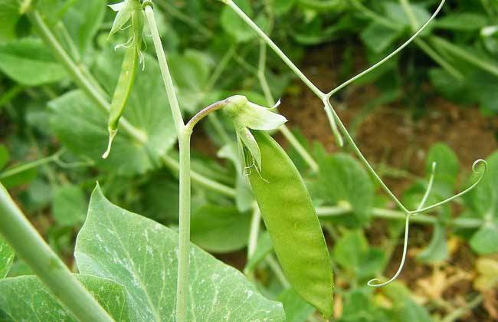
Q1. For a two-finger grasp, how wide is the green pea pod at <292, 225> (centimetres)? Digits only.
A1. 1.5

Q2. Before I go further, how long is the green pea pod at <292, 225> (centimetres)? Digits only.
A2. 5.9

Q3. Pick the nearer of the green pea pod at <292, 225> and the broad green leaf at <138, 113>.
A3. green pea pod

